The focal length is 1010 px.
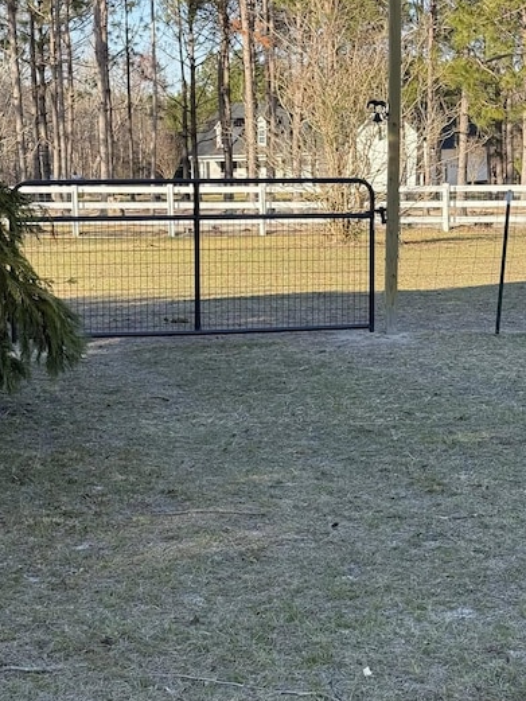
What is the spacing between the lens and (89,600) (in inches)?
123

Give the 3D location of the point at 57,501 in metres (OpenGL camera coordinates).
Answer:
(-0.84, -0.61, -4.11)

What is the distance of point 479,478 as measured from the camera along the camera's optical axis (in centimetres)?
436

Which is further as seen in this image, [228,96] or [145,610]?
[228,96]

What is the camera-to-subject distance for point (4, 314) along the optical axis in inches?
164

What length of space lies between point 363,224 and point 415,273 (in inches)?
186

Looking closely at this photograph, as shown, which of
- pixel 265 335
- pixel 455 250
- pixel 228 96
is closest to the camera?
pixel 265 335

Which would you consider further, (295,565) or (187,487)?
(187,487)

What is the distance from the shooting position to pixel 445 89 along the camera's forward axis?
26520 millimetres

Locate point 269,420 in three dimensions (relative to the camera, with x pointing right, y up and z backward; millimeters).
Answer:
(36, -376, -5459)

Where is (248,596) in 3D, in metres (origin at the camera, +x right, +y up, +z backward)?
(-0.05, -0.76, -3.14)

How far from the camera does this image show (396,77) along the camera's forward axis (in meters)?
7.67

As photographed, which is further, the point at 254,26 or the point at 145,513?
the point at 254,26

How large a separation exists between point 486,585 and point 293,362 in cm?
403

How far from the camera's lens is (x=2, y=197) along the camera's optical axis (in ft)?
13.9

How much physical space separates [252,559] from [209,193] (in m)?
21.8

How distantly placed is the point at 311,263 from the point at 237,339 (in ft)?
25.1

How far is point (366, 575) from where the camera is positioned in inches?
130

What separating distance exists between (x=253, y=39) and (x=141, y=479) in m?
21.2

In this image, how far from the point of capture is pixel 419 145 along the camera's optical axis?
22.3m

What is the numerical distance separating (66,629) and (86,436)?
2.30 meters

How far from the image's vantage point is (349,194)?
1820cm

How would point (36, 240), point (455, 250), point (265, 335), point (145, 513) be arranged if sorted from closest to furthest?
1. point (145, 513)
2. point (36, 240)
3. point (265, 335)
4. point (455, 250)
